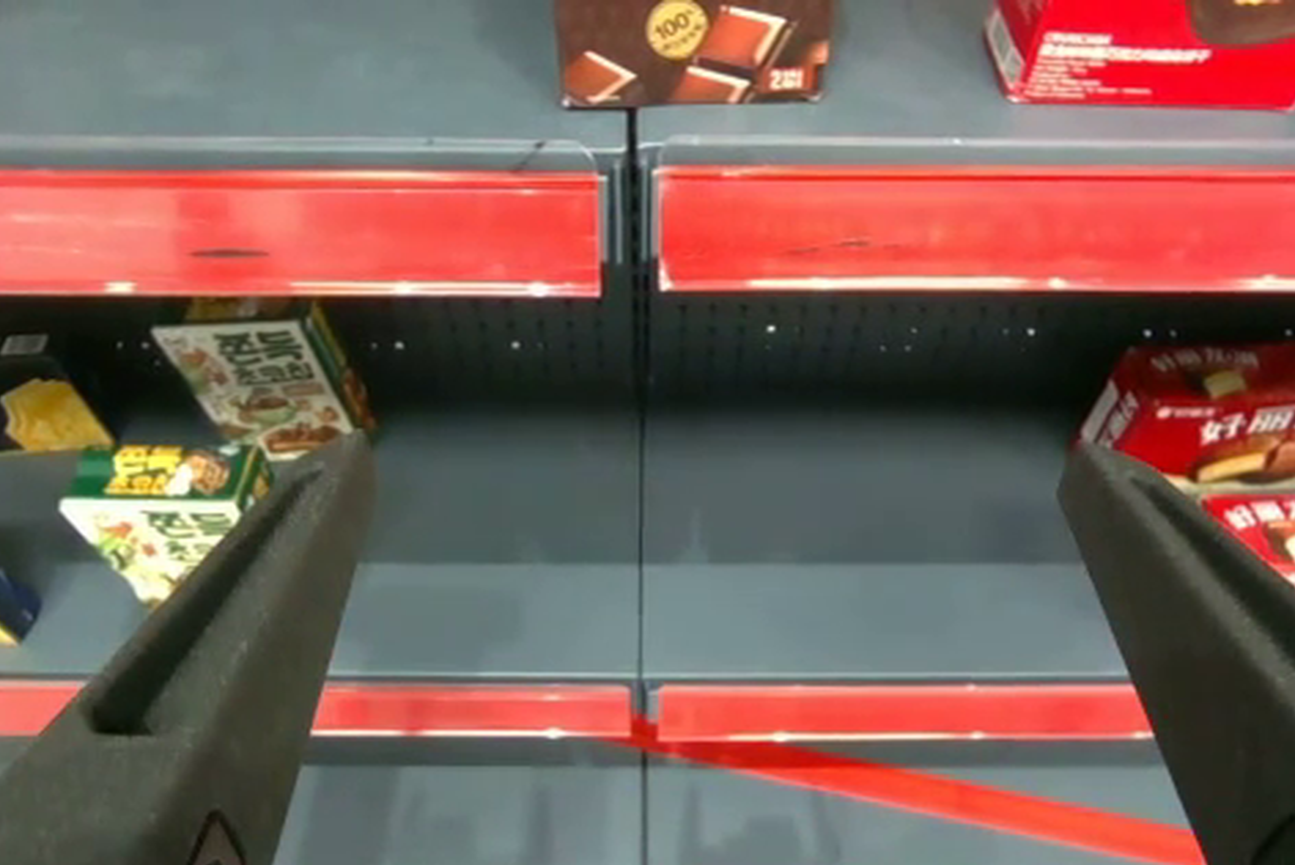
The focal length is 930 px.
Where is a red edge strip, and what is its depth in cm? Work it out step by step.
Pixel: (20, 232)
Edge pixels: (194, 292), (195, 171)
Size in pixels = sqrt((195 - 194)^2 + (292 - 171)^2) = 121 px
Real size ≈ 4.0 cm
Depth = focal length * real size / size in pixels = 930 * 4.0 / 121 = 30.7 cm
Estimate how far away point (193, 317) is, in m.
0.62
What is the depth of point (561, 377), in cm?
79.5
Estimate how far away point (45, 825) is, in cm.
7.1
